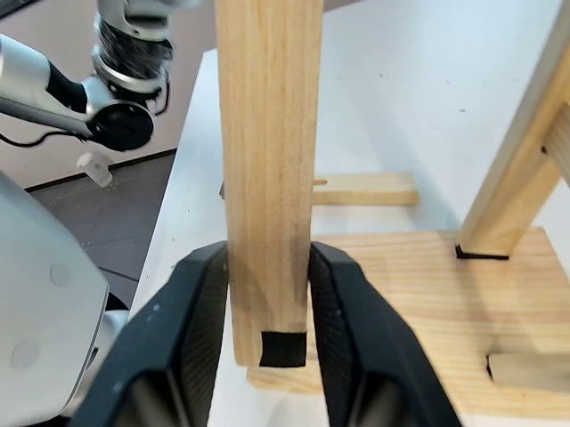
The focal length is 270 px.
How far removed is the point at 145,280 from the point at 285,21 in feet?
1.036

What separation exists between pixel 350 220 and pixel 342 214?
11 mm

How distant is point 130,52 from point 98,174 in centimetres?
149.0

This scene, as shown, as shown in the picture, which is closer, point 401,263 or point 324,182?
point 401,263

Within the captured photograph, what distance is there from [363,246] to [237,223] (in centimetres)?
18.4

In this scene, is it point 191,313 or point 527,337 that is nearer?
point 191,313

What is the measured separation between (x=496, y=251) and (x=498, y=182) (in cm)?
6.6

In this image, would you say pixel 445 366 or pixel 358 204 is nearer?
pixel 445 366

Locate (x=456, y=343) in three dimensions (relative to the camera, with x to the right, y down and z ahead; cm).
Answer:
(12.3, 8.0, 19.0)

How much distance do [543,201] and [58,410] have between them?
0.384 metres

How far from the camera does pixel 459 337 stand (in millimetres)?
192

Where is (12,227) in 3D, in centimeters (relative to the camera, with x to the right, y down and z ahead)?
(-19.5, -0.2, 19.4)

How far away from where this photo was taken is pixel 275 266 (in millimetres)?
97

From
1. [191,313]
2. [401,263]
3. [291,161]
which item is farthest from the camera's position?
[401,263]

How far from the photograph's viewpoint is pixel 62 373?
210 millimetres

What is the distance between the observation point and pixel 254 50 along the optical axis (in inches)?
3.15

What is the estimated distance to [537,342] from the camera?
178 millimetres

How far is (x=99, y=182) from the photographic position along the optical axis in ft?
4.980

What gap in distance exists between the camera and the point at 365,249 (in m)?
0.250

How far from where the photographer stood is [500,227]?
191 millimetres

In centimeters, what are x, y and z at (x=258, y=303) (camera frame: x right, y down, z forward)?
(-0.8, 2.8, 10.3)

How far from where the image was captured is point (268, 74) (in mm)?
82

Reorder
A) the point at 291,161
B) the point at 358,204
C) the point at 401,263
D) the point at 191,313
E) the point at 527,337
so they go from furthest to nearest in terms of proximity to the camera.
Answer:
the point at 358,204
the point at 401,263
the point at 527,337
the point at 291,161
the point at 191,313
